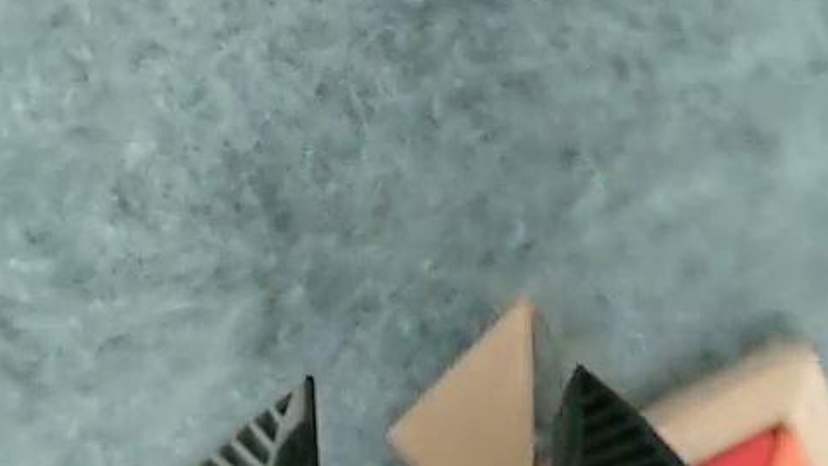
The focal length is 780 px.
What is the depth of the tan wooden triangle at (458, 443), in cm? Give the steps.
True size ≈ 2.5 cm
Edges: (394, 444), (532, 443)
Size in the image = √((532 − 394)² + (444 − 443)²) = 138 px
Distance = focal length × true size / size in the image = 780 × 2.5 / 138 = 14.1 cm
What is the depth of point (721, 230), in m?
0.144
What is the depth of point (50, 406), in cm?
14.0
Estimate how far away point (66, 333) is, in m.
0.139
